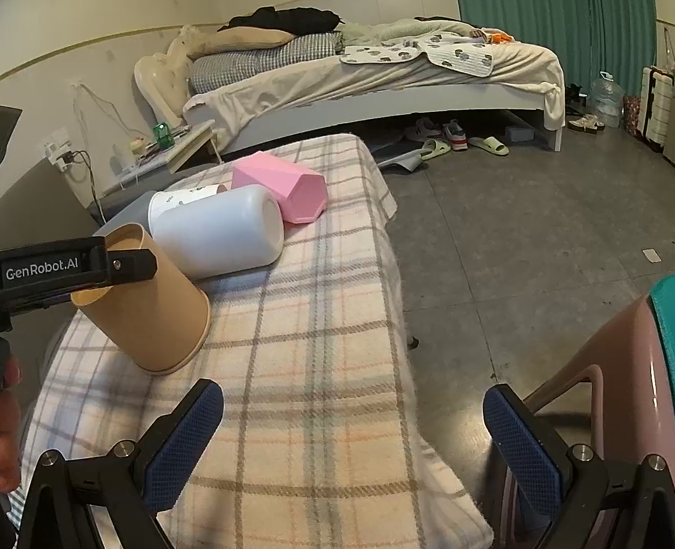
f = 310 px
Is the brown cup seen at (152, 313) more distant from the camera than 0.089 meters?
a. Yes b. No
a. Yes
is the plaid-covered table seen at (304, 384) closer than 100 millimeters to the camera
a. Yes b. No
b. No
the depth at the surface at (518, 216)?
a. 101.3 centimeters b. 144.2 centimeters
a. 101.3 centimeters
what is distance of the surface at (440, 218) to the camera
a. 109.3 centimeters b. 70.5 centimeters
a. 109.3 centimeters
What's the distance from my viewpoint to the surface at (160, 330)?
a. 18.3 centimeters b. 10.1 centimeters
a. 18.3 centimeters
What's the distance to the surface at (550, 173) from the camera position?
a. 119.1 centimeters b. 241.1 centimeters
a. 119.1 centimeters
